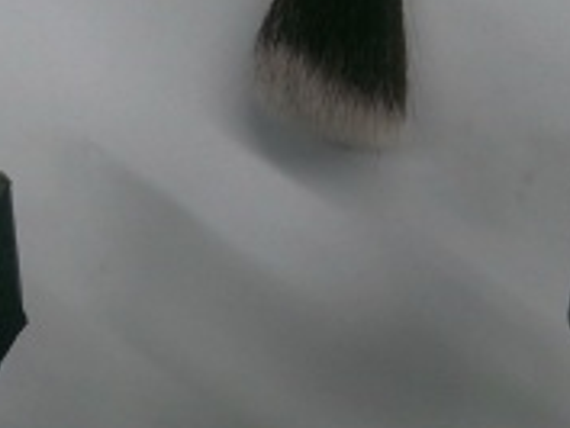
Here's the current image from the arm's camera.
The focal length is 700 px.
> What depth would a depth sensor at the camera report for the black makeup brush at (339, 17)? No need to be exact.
0.11 meters
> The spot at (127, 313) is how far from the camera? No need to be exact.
0.12 meters
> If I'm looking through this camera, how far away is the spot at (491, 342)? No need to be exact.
0.13 meters
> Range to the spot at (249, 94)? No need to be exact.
0.12 meters
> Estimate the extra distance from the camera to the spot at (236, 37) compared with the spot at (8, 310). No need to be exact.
0.03 meters
